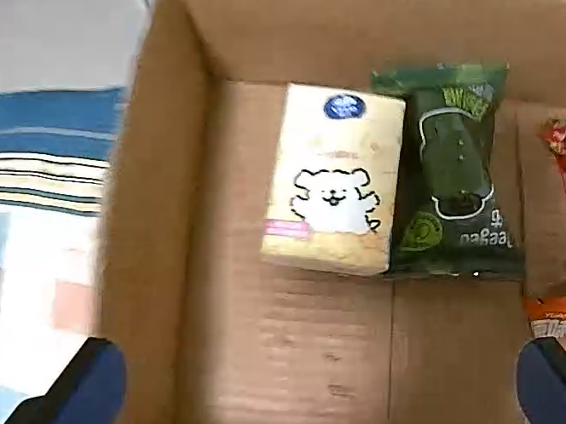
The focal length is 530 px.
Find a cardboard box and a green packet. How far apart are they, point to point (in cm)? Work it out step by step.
Cardboard box: pixel (303, 416), depth ≈ 27.3 cm
Green packet: pixel (449, 227), depth ≈ 27.2 cm
Difference across the image ≈ 13.2 cm
Depth difference = 27.3 - 27.2 = 0.1 cm
Straight-line distance = √(difference across the image² + depth difference²) = √(13.2² + 0.1²) = 13.2 cm
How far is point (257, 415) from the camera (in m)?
0.272
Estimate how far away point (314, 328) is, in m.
0.288
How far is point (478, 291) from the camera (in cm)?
29.6
